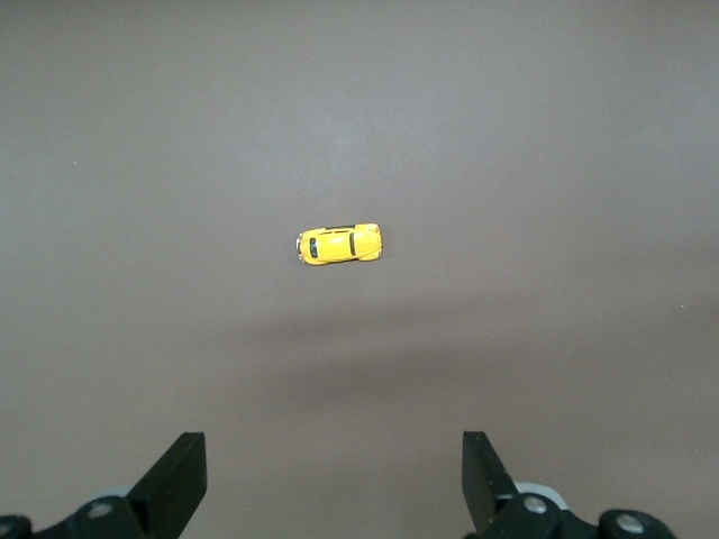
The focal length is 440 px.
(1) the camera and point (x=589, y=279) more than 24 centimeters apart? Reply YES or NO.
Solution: YES.
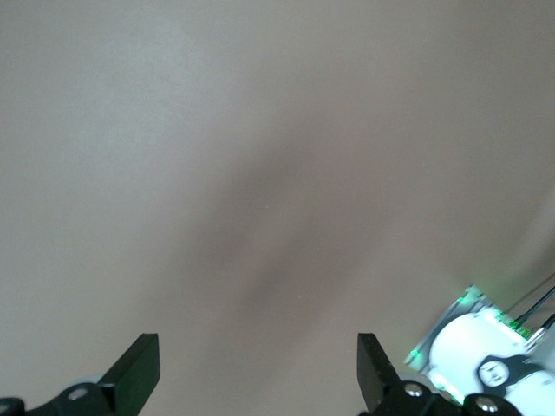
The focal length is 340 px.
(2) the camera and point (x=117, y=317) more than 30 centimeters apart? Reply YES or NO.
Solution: YES.
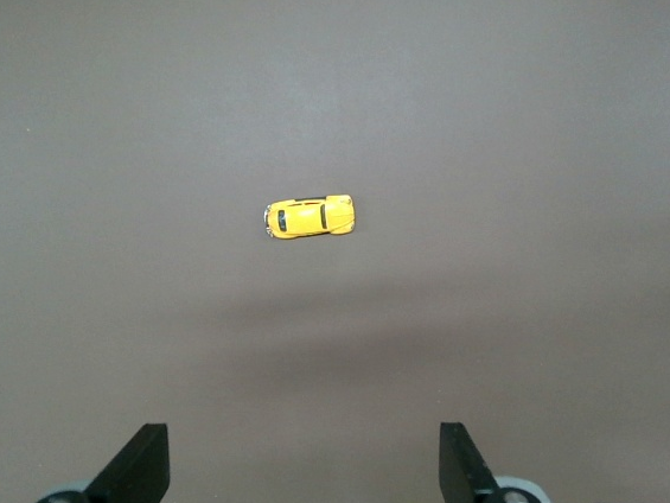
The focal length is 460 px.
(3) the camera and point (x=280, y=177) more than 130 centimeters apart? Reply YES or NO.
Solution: NO.
